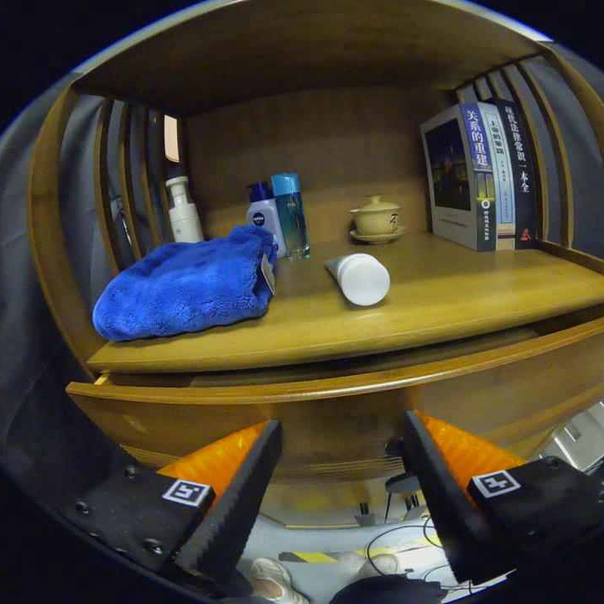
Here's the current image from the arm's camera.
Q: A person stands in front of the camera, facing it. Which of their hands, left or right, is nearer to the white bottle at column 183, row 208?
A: right
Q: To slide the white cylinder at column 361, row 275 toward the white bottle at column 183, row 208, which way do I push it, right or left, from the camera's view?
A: left
